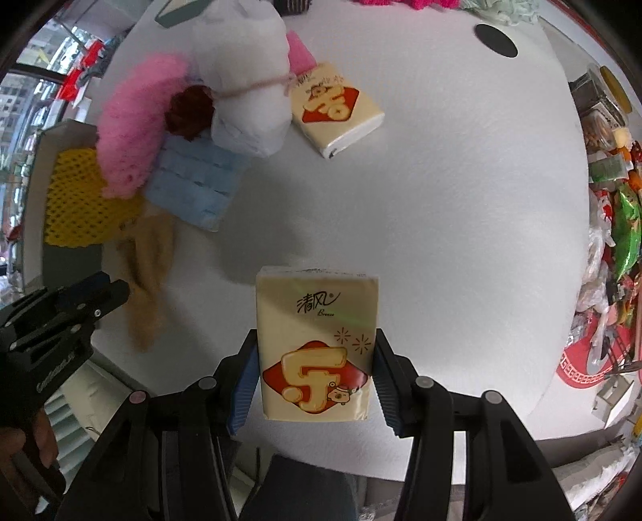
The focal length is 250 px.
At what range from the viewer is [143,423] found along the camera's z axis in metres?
0.052

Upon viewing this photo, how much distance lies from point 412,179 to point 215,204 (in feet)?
0.522

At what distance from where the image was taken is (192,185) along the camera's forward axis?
0.195 meters

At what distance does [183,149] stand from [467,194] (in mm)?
250

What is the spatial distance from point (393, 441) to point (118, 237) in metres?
0.349

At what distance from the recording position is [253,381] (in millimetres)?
97

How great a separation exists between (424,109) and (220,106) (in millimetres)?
151

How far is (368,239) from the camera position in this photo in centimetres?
17.5

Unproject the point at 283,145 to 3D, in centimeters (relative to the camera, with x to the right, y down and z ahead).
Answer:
(-2.5, -10.2, 17.7)

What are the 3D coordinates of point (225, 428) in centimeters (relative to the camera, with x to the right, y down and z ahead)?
(-2.8, 4.8, 6.2)

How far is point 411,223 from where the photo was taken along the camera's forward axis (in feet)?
0.548

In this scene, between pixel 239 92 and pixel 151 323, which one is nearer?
pixel 239 92

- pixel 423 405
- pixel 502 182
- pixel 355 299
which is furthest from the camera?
pixel 502 182

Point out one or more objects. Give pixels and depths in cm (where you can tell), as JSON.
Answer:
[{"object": "box", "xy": [43, 160]}, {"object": "cream tissue pack", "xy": [316, 344], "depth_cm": 10.2}]

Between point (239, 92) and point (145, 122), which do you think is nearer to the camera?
point (239, 92)

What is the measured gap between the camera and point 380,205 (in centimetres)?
17.0

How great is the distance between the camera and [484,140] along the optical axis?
0.143 meters

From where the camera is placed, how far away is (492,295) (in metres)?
0.160
